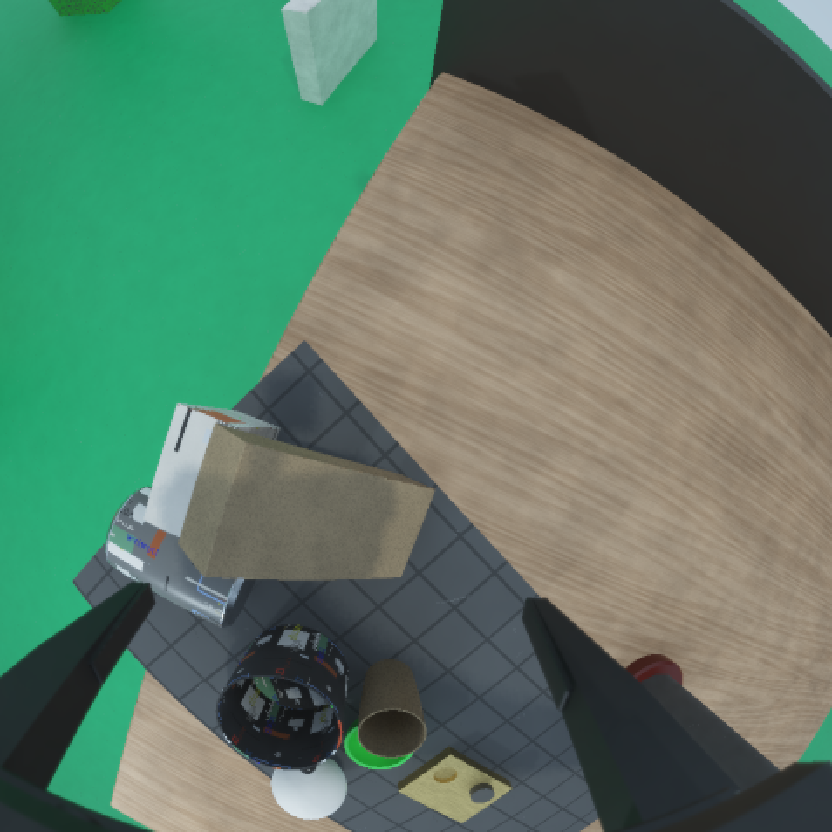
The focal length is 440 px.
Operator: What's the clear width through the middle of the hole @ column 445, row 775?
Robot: 2.4 centimeters.
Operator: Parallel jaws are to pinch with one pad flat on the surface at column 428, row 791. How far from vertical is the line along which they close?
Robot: 1°.
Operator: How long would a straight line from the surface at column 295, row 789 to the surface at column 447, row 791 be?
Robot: 15.7 centimeters.
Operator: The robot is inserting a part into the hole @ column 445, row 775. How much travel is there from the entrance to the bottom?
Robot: 0.7 centimeters.
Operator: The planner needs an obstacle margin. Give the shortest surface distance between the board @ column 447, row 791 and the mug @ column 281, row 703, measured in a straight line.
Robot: 10.7 centimeters.
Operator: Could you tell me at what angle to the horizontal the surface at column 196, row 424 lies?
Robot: 1°.
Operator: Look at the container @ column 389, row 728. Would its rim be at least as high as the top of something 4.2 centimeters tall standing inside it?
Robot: Yes.
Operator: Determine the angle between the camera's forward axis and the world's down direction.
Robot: 5°.
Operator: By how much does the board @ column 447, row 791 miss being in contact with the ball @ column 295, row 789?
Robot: 5.6 centimeters.
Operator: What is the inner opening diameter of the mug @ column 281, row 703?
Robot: 9.0 centimeters.
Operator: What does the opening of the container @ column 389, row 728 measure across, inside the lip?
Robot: 4.8 centimeters.
